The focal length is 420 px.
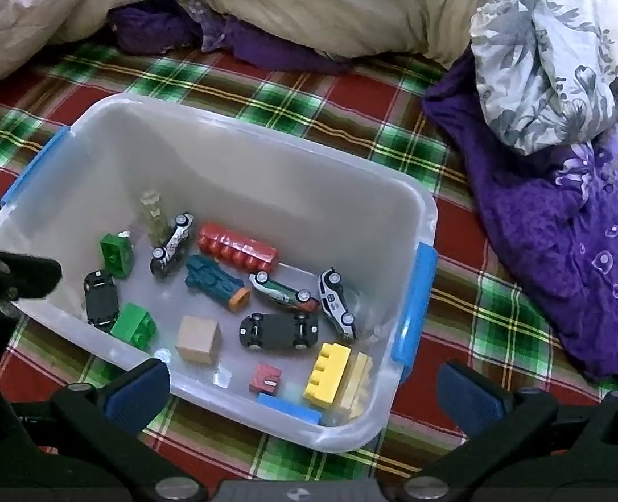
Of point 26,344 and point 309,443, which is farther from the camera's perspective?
point 26,344

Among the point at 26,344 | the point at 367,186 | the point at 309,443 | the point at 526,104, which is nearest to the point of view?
the point at 309,443

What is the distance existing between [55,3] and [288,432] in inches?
21.71

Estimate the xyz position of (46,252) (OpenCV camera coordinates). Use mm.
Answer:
(-203, 0, 286)

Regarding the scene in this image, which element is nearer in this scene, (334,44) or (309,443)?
(309,443)

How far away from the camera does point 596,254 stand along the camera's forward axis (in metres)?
0.390

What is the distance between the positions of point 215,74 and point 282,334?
1.215 ft

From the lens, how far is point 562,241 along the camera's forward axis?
1.282 ft

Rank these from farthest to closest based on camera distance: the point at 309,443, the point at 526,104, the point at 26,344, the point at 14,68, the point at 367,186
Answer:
the point at 14,68 → the point at 526,104 → the point at 26,344 → the point at 367,186 → the point at 309,443

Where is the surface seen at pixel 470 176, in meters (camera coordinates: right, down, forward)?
(0.183, -0.085, 0.452)

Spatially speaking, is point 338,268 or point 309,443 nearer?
point 309,443

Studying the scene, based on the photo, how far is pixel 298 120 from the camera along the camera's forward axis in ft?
1.615

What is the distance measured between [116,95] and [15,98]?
35.0 centimetres

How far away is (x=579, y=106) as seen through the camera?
1.159 feet

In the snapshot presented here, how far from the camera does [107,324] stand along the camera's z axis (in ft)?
1.082

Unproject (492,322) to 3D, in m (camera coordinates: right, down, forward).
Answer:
(0.179, 0.068, 0.384)

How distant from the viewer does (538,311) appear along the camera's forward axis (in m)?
0.394

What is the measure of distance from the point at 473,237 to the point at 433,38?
11.30 inches

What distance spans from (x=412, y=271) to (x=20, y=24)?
1.818ft

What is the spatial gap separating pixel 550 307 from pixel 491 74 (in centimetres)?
25.4

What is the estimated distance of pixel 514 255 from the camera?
0.400 m

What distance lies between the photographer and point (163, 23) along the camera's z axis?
0.505 metres

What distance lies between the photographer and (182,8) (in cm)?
52.0
